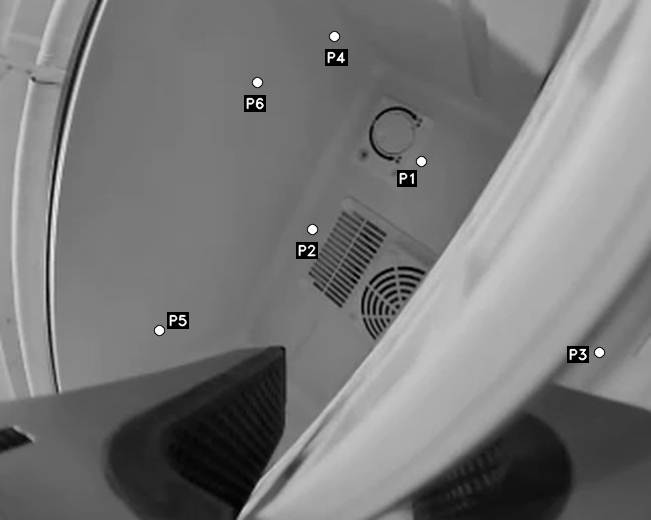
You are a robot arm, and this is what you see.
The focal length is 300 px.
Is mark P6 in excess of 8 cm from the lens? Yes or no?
Yes
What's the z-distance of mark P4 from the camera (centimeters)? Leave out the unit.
16.4
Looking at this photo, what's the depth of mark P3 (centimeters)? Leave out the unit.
18.0
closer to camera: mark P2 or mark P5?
mark P5
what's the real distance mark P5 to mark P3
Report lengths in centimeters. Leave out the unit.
34.6
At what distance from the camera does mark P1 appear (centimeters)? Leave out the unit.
22.5
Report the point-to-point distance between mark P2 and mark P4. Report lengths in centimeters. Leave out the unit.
17.2
